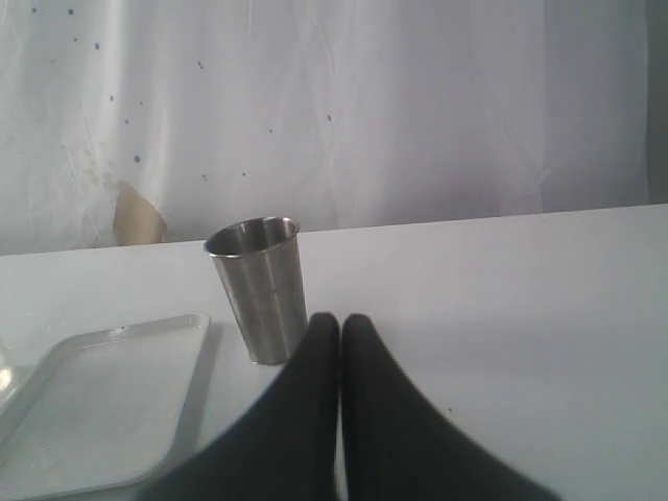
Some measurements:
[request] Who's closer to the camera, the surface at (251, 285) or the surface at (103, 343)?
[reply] surface at (251, 285)
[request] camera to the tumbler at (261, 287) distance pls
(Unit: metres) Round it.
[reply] 0.40
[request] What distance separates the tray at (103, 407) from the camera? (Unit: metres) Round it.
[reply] 0.41
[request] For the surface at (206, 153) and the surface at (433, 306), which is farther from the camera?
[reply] surface at (206, 153)
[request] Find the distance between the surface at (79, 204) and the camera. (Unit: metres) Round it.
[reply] 0.87
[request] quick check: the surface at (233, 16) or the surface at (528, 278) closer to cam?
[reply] surface at (528, 278)
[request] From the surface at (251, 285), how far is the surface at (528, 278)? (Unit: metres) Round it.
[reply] 0.26
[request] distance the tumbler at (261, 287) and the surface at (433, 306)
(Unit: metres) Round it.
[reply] 0.16
